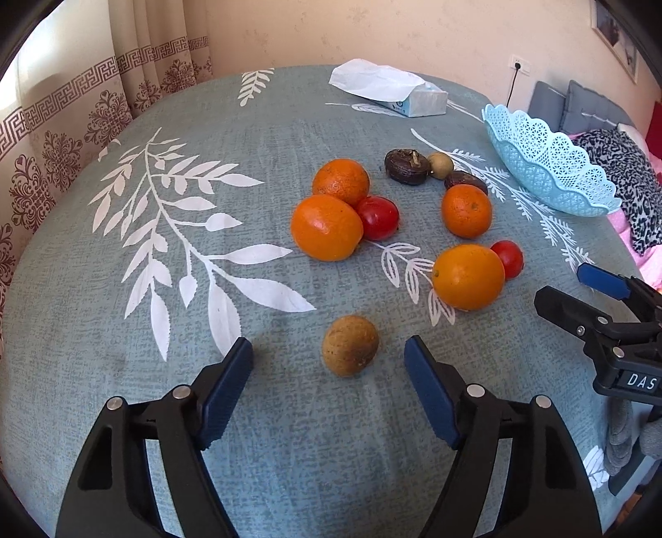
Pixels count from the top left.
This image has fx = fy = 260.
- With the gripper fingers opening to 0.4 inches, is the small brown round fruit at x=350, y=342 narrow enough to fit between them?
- No
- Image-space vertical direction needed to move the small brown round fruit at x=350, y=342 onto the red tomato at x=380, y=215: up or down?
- Up
